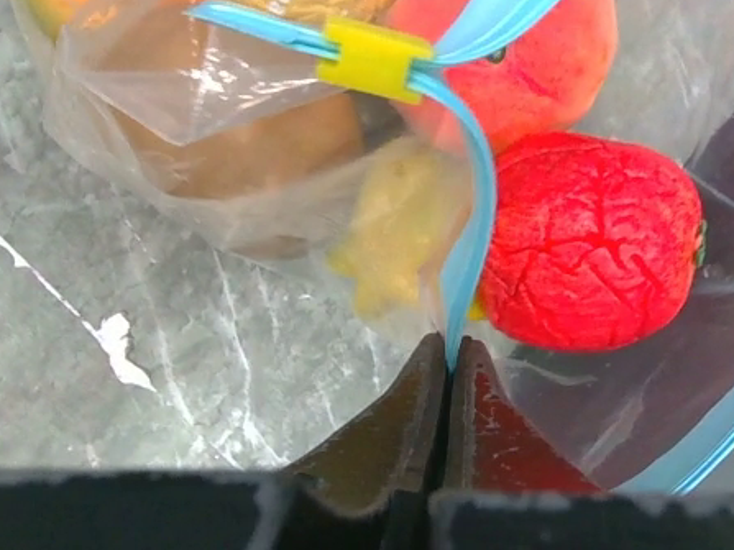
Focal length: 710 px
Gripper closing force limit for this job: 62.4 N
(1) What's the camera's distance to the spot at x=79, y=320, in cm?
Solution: 29.3 centimeters.
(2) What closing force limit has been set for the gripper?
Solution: The gripper's closing force limit is set to 62.4 N.
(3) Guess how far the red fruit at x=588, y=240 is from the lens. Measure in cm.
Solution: 18.0 centimeters.
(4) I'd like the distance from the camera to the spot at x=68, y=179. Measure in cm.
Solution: 29.4 centimeters.
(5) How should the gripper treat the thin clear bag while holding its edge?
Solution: Pull gently along the blue strip so the thin plastic doesn't tear.
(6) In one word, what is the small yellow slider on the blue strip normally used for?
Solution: Sealing
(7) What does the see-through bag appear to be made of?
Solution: Thin clear plastic
